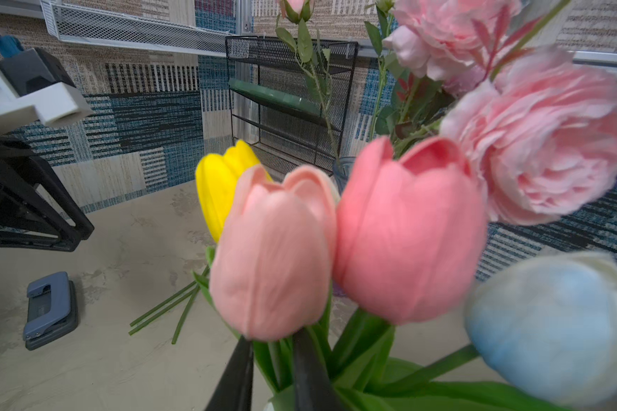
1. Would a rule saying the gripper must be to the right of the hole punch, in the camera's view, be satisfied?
yes
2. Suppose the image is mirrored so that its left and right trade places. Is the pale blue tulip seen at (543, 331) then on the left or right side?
left
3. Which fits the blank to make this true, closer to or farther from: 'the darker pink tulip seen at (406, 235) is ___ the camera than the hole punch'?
closer to
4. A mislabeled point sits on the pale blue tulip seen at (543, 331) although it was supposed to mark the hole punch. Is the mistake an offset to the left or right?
right
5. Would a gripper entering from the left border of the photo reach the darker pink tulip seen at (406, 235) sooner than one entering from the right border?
no
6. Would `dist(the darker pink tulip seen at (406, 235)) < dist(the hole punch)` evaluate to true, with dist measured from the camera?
yes
